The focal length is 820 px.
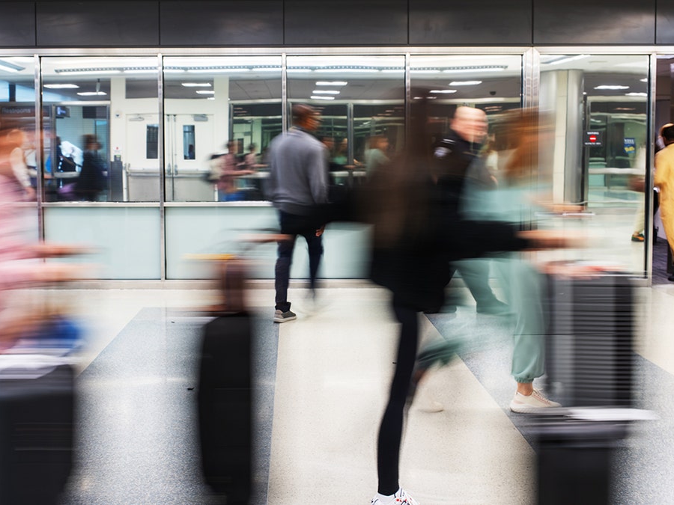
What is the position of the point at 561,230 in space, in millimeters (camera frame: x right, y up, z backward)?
(807, 78, -3002)

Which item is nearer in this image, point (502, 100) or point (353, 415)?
point (353, 415)

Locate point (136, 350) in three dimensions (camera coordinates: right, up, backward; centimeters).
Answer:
(-152, -74, -617)

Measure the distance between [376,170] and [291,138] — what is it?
3549 mm

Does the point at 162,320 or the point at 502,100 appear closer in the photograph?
the point at 162,320

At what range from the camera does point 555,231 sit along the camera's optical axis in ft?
9.92

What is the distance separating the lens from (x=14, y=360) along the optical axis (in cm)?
260

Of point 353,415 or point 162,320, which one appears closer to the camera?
point 353,415

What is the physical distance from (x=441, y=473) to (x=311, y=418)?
988mm

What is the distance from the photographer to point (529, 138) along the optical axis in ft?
10.3

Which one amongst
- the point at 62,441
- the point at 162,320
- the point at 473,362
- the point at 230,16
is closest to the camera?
the point at 62,441

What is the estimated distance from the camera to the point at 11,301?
2.67 meters

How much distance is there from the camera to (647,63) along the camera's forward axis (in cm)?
930

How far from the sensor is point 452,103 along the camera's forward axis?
881 centimetres

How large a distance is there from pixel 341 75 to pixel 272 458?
5930 millimetres

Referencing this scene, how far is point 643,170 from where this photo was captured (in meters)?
9.52

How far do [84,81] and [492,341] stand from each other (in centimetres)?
545

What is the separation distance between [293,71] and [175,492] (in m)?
6.35

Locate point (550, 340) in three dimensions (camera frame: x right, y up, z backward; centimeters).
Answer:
(68, -28, -266)

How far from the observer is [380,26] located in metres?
9.06

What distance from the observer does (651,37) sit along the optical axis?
9.23m

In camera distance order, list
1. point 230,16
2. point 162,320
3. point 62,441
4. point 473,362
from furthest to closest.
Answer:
1. point 230,16
2. point 162,320
3. point 473,362
4. point 62,441

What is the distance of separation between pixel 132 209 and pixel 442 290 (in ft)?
21.7
